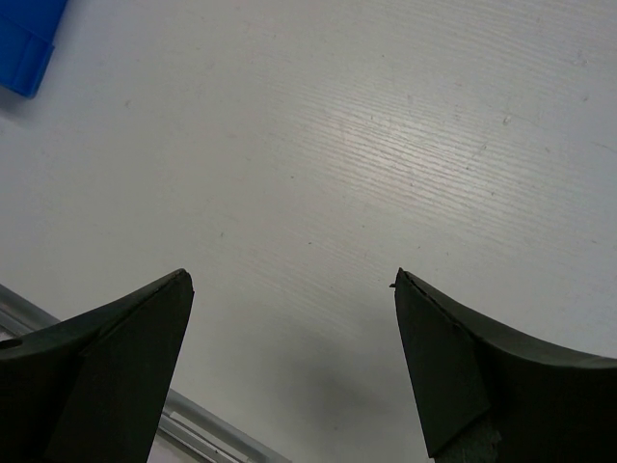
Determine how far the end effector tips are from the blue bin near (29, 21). About 34.6 cm.
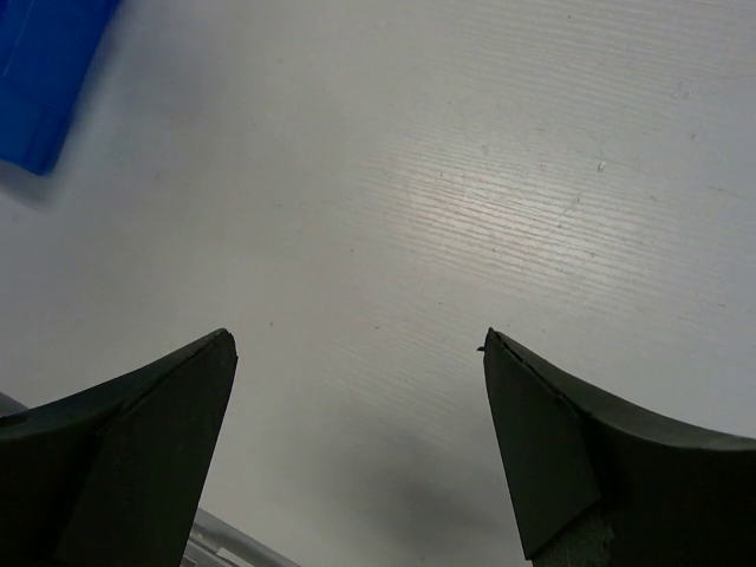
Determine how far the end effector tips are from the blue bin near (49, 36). About 34.9 cm.
